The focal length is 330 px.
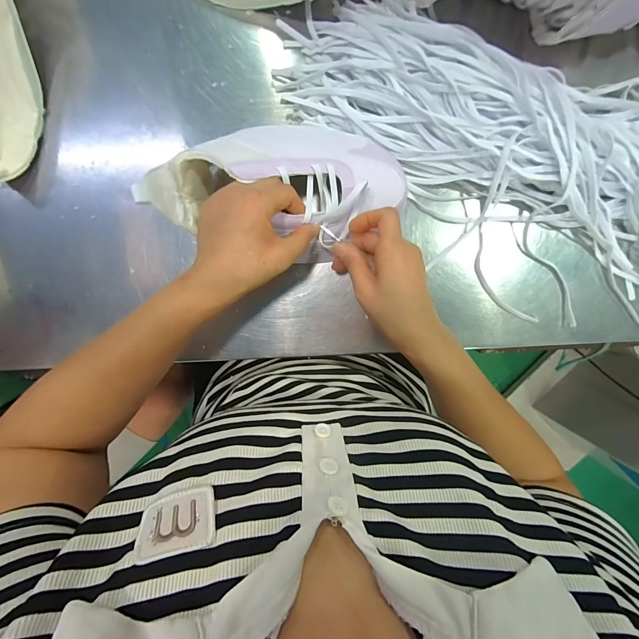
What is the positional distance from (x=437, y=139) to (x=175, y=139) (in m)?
0.289

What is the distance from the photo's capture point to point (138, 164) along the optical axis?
0.369 m

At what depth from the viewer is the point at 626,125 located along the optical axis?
321 millimetres

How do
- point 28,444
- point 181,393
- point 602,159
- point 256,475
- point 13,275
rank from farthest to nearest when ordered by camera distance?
1. point 181,393
2. point 13,275
3. point 602,159
4. point 28,444
5. point 256,475

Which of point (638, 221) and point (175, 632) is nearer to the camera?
point (175, 632)

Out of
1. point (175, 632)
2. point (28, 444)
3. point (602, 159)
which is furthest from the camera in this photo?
point (602, 159)

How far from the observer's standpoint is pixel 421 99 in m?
0.333

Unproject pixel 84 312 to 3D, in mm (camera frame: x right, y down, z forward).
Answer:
(-282, -8, 391)

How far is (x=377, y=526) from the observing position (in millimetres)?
178

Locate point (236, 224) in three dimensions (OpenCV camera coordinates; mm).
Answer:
(-67, -77, 266)

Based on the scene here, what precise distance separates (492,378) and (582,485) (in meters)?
0.638

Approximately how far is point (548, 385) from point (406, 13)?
1.118 metres

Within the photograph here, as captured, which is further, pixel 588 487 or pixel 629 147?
pixel 588 487

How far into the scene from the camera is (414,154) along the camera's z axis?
0.348 m

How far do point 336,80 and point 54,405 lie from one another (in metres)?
0.401

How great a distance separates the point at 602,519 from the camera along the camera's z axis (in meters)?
0.252

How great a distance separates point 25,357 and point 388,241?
18.05 inches

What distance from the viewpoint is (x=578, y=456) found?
1102 mm

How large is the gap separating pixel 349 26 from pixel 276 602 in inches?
18.38

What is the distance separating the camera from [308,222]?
0.312 m

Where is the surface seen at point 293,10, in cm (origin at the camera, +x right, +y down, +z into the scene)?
(-2.8, -32.8, 34.6)

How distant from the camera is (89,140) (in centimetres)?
36.6

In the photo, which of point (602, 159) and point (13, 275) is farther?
point (13, 275)
